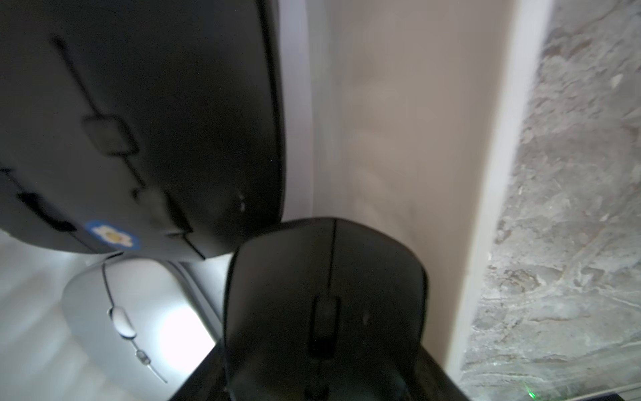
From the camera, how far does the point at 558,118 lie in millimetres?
110

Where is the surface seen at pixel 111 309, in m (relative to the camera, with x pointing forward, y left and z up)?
(0.096, 0.087, -0.042)

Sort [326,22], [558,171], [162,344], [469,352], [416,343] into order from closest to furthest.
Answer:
[416,343] < [326,22] < [162,344] < [558,171] < [469,352]

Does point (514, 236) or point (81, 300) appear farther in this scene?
point (514, 236)

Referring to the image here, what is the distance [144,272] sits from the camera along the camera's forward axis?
0.095 meters

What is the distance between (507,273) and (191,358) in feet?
0.653

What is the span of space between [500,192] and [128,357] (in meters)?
0.202

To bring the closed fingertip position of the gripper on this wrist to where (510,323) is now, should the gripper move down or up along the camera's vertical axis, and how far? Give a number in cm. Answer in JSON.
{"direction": "down", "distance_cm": 3.9}

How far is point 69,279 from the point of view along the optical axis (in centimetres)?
9.9

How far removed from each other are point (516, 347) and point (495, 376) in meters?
0.040

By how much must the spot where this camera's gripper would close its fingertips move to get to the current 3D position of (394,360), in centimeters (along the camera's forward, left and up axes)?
(-3.6, -2.1, 1.2)

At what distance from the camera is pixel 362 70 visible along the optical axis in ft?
0.289

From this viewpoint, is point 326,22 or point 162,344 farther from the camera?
point 162,344

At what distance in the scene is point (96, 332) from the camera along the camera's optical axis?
98 mm

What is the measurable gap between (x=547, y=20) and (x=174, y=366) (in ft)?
0.705

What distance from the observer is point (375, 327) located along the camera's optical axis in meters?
0.058

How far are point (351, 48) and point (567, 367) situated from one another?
358 millimetres

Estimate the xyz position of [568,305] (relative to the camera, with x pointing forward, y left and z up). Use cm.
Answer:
(18.2, -20.7, -7.6)

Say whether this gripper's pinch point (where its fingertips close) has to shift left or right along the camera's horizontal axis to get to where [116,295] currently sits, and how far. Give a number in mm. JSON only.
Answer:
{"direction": "left", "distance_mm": 83}

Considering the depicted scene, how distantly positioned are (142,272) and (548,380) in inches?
15.04

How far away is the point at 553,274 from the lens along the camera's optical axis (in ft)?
0.532

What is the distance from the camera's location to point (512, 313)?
0.577 feet

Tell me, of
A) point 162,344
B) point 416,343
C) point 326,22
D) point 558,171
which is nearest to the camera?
point 416,343

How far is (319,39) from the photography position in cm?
8.2

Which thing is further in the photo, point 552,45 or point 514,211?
point 514,211

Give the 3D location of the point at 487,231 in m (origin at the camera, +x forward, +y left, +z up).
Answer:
(0.135, -0.105, -0.015)

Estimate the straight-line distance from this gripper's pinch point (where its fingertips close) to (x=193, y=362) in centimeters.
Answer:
6.3
